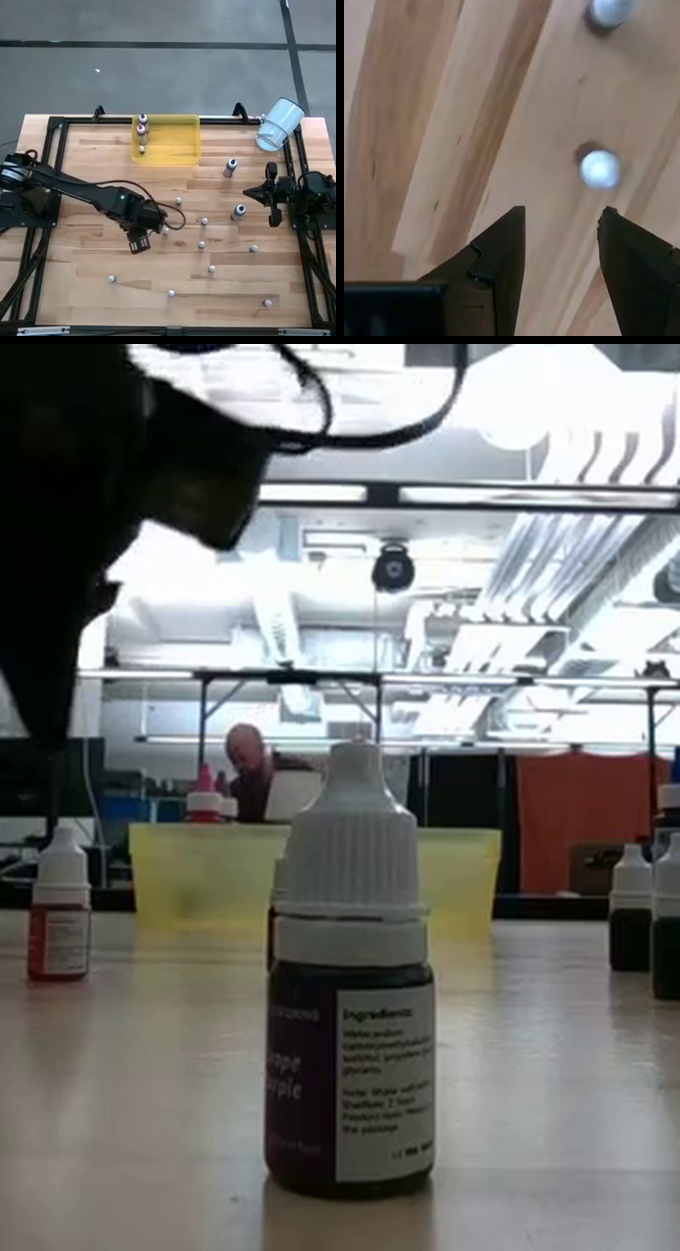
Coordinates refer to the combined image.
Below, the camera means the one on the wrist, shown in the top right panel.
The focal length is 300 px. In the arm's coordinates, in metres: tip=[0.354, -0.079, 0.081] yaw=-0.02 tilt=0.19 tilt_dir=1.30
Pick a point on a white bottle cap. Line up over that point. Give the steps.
White bottle cap: at (599, 168)
Where the gripper would land: (551, 181)
Gap right in the image ≈ 0.019 m
Gap up in the image ≈ 0.014 m
Image right, in the arm's axes = (cos(yaw), sin(yaw)) = (cos(-0.02), sin(-0.02)) = (1.000, -0.020)
Image up, in the arm's axes = (-sin(yaw), cos(yaw)) = (0.020, 1.000)
Move = gap right × image right + gap up × image up = 0.019 × (1.000, -0.020) + 0.014 × (0.020, 1.000) = (0.019, 0.014) m
Target = tip + move = (0.354, -0.079) + (0.019, 0.014) = (0.373, -0.065) m
Distance to move = √(0.019² + 0.014²) = 0.024 m
Lined up already (within 0.02 m)? 0.024 ≥ 0.02, so no
